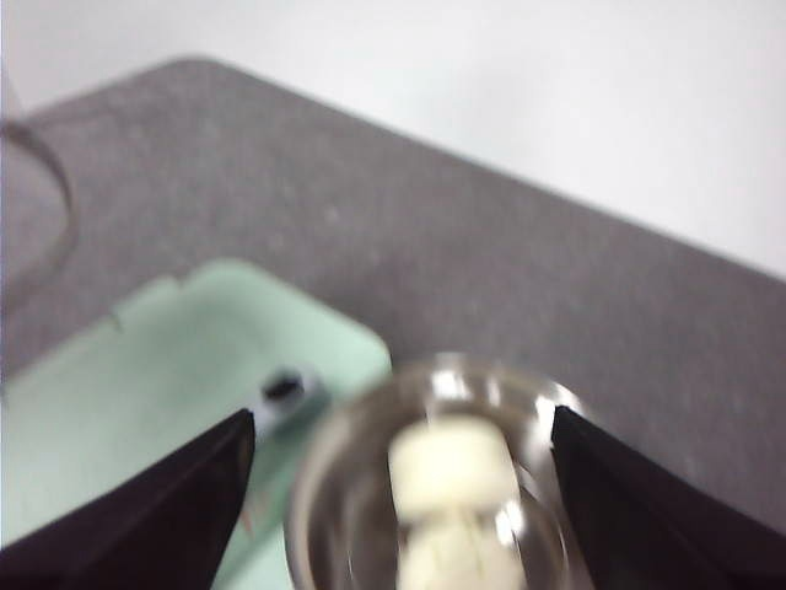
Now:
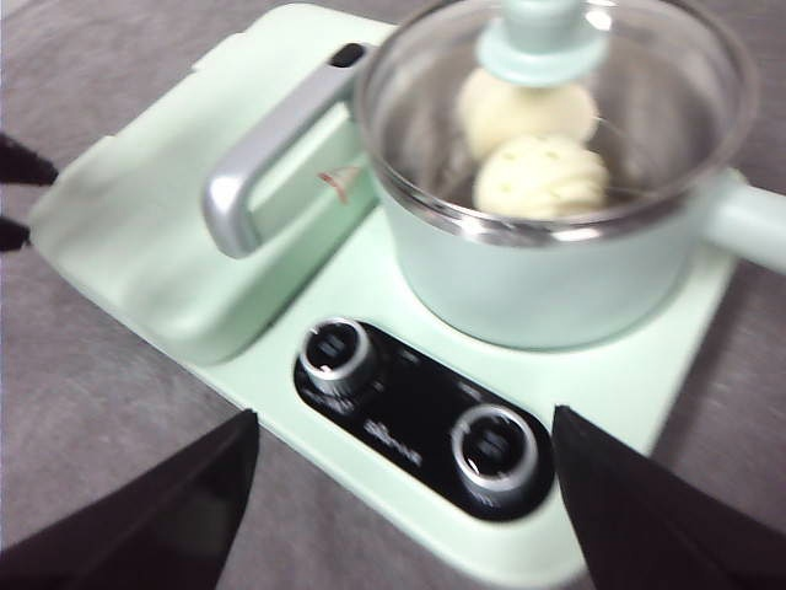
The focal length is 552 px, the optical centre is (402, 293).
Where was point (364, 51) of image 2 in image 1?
[295, 386]
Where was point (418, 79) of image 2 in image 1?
[347, 441]
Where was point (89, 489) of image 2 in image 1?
out of view
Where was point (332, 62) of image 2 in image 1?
[261, 391]
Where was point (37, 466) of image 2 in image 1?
out of view
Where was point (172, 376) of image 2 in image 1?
out of view
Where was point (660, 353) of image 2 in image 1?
out of view
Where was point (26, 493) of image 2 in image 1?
out of view
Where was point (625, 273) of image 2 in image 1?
out of view
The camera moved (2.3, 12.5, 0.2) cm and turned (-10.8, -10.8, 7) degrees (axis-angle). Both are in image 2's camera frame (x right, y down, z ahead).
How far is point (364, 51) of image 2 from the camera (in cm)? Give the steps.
Match in image 1: (295, 386)
Lens distortion: small
With the camera's turn undone = (295, 386) rotated by (10.8, 10.8, -7) degrees = (407, 286)
Shift in y = 286 - 51 = 235 px
Pixels from centre = 286 - 293 = -7 px
Depth = (focal length · move down - pixels from centre · move ahead) / shift = (552 · 12.5 - (-7) · 0.2) / 235 = (6900 - (-1.4)) / 235 = 6901.4 / 235 = 29.4 cm
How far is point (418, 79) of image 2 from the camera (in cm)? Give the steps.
Match in image 1: (347, 441)
Lens distortion: small
With the camera's turn undone = (347, 441) rotated by (10.8, 10.8, -7) degrees = (463, 333)
Shift in y = 333 - 79 = 254 px
Pixels from centre = 333 - 293 = 40 px
Depth = (focal length · move down - pixels from centre · move ahead) / shift = (552 · 12.5 - 40 · 0.2) / 254 = (6900 - 8) / 254 = 6892 / 254 = 27.1 cm
